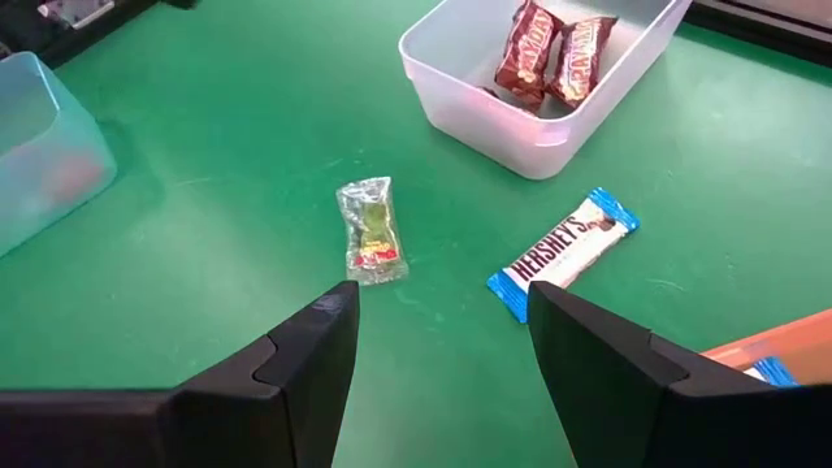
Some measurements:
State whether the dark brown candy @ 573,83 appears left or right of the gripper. Right
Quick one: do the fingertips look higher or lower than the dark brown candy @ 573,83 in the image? Lower
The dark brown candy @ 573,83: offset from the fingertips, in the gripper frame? Right: 96 mm, up: 49 mm, forward: 204 mm
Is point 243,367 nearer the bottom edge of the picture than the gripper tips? Yes
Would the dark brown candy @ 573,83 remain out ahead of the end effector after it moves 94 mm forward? Yes
